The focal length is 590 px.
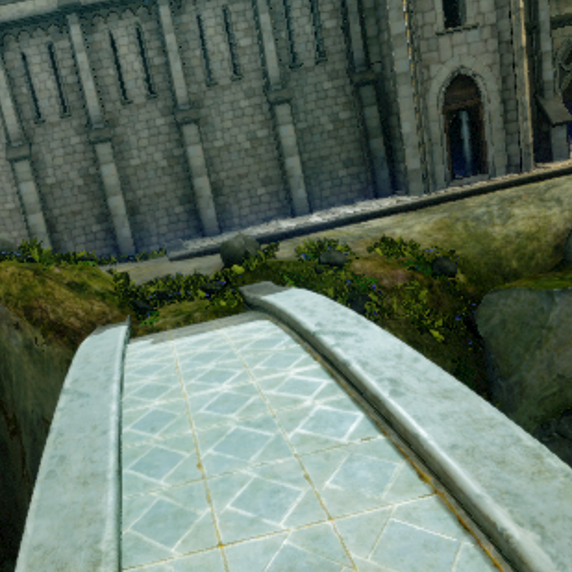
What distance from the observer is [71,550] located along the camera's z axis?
392 centimetres

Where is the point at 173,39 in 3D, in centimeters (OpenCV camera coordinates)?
(-416, -872, 2106)

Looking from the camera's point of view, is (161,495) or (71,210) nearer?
(161,495)

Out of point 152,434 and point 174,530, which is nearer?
point 174,530

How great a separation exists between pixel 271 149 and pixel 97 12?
788cm

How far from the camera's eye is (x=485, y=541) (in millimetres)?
4204

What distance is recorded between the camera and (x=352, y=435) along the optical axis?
18.3ft

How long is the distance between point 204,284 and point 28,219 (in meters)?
10.3

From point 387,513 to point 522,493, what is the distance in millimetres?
928

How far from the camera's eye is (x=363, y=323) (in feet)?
24.5

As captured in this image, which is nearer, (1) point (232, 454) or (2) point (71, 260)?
(1) point (232, 454)

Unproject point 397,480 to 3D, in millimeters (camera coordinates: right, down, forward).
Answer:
(837, 1559, 4880)

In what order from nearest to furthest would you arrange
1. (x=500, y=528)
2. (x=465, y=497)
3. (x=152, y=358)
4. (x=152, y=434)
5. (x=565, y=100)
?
(x=500, y=528), (x=465, y=497), (x=152, y=434), (x=152, y=358), (x=565, y=100)

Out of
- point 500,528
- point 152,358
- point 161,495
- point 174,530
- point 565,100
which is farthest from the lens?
point 565,100

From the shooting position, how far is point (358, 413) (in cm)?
595

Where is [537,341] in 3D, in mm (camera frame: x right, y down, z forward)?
(5064, 1203, 13426)

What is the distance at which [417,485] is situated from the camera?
15.7ft

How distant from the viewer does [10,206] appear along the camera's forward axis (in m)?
20.6

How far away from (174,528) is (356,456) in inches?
66.4

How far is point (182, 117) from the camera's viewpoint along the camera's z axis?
21.3m

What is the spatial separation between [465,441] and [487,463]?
11.6 inches

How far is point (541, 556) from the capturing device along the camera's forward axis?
3659 millimetres

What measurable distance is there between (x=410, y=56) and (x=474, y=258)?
8423 millimetres
